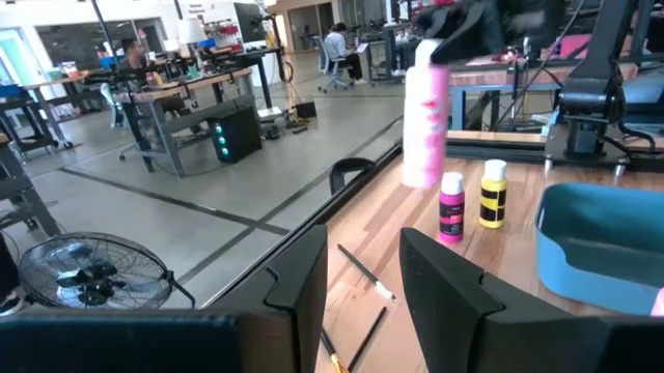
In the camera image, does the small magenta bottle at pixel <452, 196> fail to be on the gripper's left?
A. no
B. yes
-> B
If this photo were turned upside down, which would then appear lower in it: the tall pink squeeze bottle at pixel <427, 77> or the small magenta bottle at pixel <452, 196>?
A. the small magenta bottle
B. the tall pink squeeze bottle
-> B
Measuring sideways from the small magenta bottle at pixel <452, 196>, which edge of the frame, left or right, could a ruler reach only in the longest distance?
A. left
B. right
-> A
